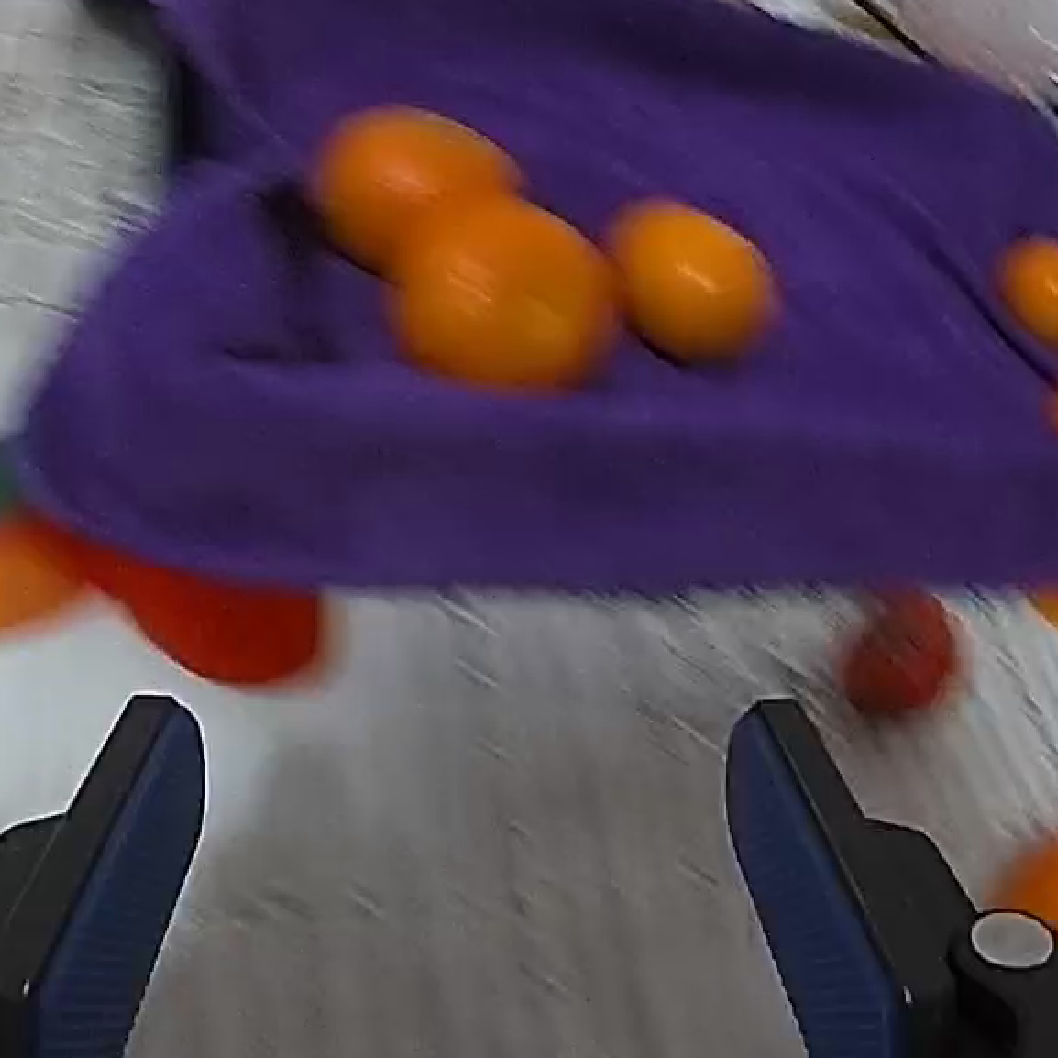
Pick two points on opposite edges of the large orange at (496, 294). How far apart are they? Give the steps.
Real span ≈ 4.2 cm
Endpoints: (393, 294), (613, 294)
Apparent span = 613 - 393 = 220 px
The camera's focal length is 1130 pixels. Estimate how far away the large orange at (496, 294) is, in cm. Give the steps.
Depth = focal length · real span / apparent span = 1130 · 4.2 / 220 = 21.6 cm
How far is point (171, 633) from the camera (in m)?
0.17
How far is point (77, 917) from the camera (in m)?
0.08
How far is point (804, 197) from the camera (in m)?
0.34
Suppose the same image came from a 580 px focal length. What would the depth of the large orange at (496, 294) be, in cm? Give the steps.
Depth = focal length · real span / apparent span = 580 · 4.2 / 220 = 11.1 cm
